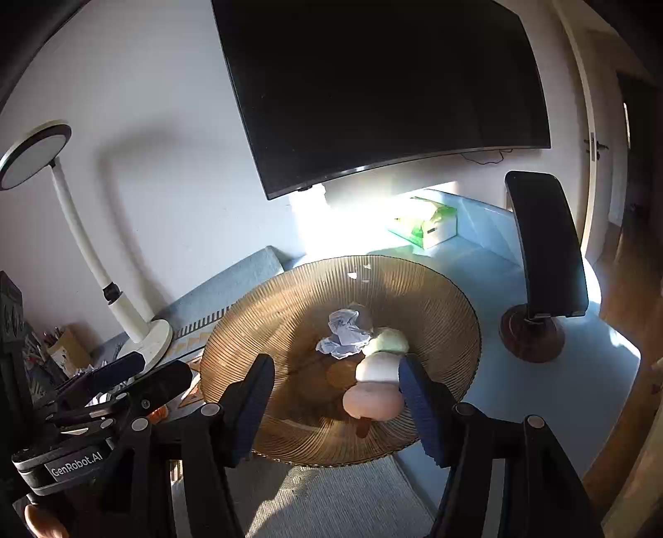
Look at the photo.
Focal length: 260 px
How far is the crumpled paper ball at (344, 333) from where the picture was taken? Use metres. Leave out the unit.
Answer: 0.267
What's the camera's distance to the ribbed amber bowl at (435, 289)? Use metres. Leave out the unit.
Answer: 0.266
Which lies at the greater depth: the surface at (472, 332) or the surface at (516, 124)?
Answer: surface at (516, 124)
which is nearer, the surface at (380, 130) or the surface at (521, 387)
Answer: surface at (521, 387)
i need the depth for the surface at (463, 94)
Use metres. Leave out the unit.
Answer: 0.375
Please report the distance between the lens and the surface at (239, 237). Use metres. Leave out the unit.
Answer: 0.475
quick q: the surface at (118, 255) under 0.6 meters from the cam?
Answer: Yes
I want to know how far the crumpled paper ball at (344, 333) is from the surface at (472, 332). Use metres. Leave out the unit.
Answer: 0.130
